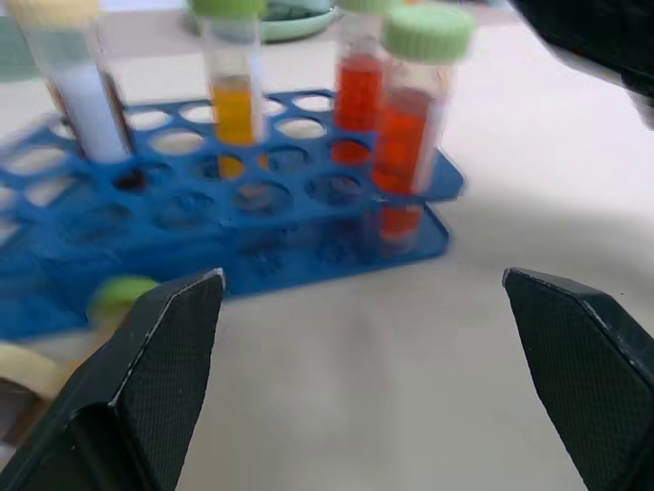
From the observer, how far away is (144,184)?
20.6 centimetres

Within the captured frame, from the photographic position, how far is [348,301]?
7.84 inches

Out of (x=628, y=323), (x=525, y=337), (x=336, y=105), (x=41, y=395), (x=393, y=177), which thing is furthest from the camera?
(x=336, y=105)

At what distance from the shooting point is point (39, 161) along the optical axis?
0.213m

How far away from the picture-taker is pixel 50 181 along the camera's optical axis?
0.195 metres

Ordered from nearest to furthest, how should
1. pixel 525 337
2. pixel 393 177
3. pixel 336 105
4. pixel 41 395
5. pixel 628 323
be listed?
pixel 628 323, pixel 525 337, pixel 41 395, pixel 393 177, pixel 336 105

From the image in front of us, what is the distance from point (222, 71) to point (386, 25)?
86 millimetres

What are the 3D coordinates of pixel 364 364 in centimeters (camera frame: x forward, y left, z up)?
(17.4, -1.5, -5.0)

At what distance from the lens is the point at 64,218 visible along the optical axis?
172 mm

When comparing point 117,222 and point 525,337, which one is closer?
point 525,337

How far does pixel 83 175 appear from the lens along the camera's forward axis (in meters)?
0.198

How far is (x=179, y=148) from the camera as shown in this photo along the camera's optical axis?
21.7 centimetres

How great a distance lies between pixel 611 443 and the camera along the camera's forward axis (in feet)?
0.211

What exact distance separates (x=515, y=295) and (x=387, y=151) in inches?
4.04

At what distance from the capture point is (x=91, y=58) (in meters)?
0.178

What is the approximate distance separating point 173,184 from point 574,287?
16.9cm

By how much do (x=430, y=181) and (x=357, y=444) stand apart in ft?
0.400

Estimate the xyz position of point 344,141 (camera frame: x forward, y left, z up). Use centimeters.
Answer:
(23.1, -0.9, 6.0)

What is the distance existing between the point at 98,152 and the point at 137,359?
0.585 ft

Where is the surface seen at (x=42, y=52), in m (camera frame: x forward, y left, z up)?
(0.169, 0.121, 0.083)

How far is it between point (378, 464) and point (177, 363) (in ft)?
0.337

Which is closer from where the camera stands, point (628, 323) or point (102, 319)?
point (628, 323)
